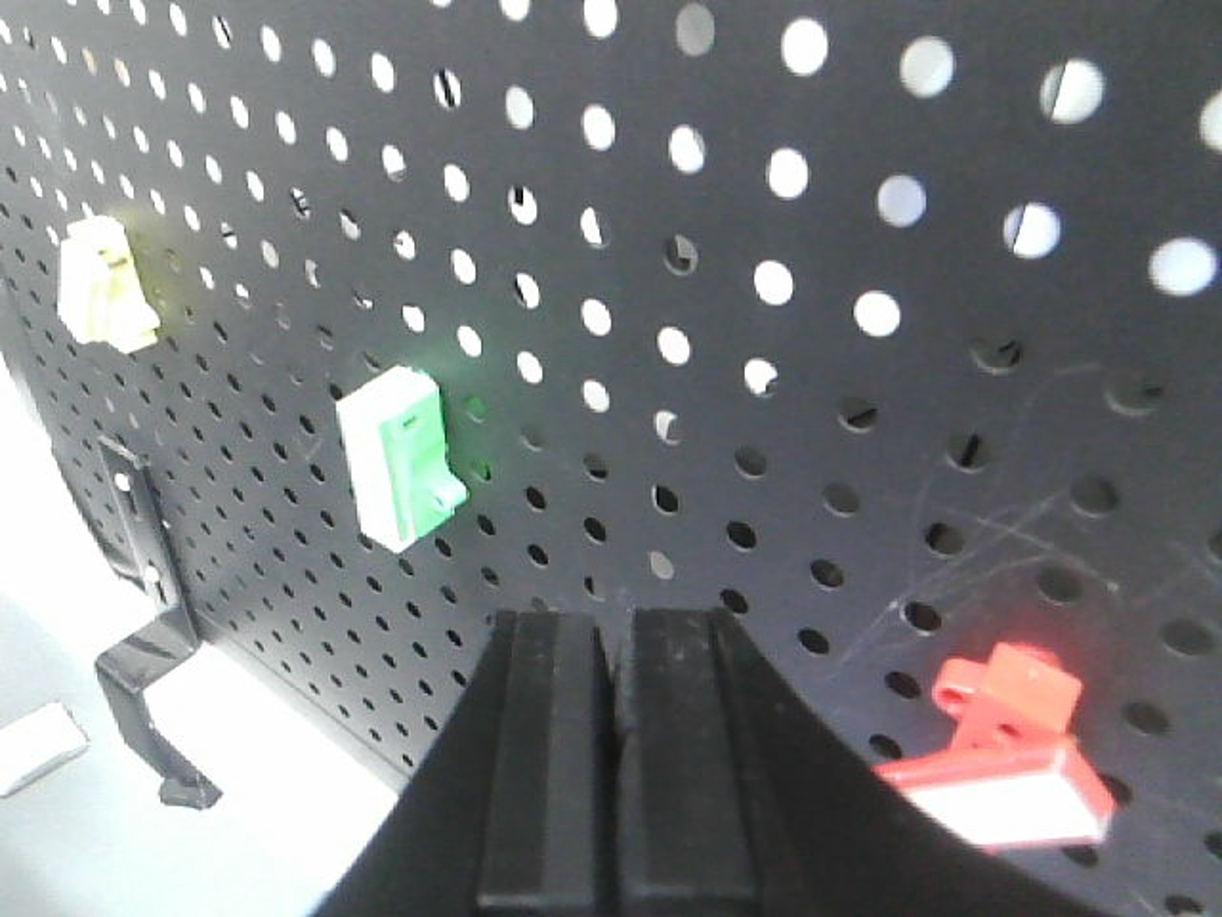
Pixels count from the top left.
If a gripper meant to grasp the rightmost of the yellow switch at [104, 306] or the red switch at [1012, 782] in the image slipped onto the other one, which did it end up grasping? the yellow switch
Measuring each object's horizontal distance from the right edge of the image, which is farther, the yellow switch at [104, 306] or the red switch at [1012, 782]? the yellow switch
If the rule is 'grab the red switch at [1012, 782] unless it is farther from the camera than the yellow switch at [104, 306]', should the red switch at [1012, 782] be grabbed? yes
